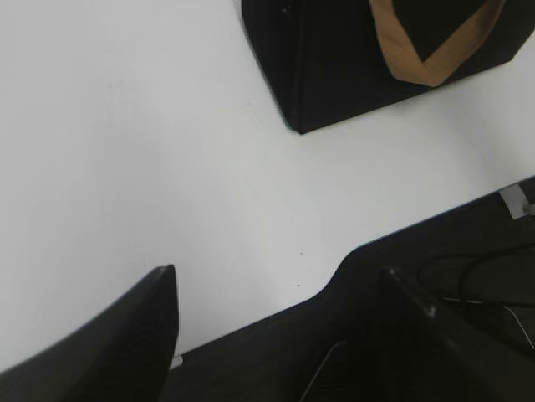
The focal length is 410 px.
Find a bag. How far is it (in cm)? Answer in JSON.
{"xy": [334, 68], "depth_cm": 34.4}
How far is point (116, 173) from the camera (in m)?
0.403
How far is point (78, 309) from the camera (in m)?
0.355
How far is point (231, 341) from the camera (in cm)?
37.2
